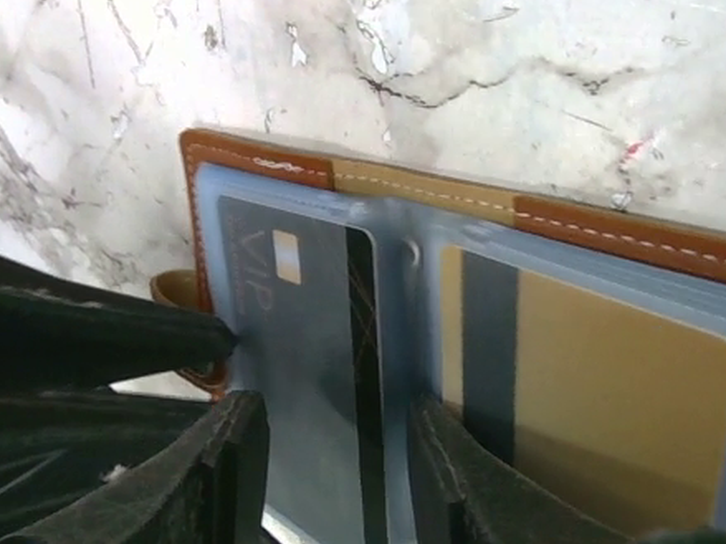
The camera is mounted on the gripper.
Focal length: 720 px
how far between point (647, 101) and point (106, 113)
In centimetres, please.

about 16.5 cm

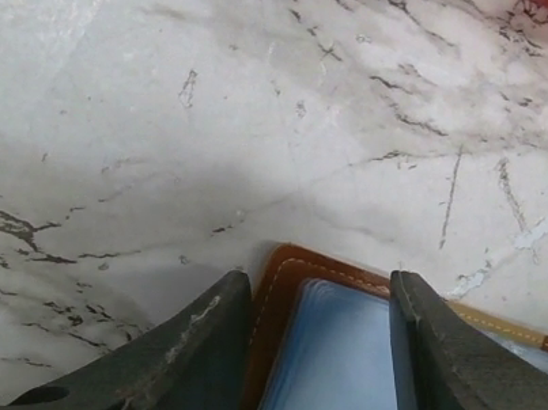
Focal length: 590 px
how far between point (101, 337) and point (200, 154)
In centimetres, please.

about 5.2 cm

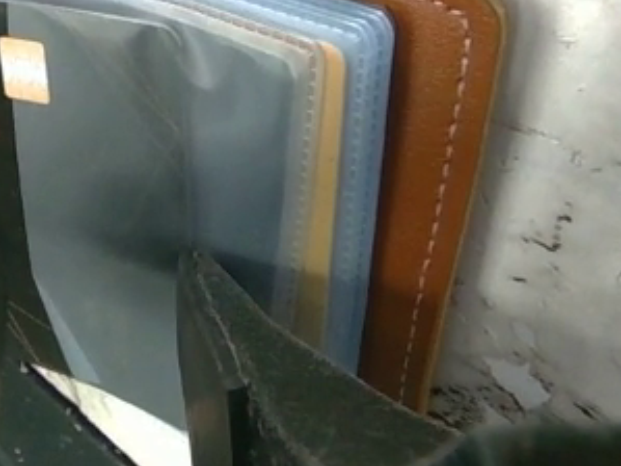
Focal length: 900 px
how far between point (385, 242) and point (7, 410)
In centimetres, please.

about 16.7 cm

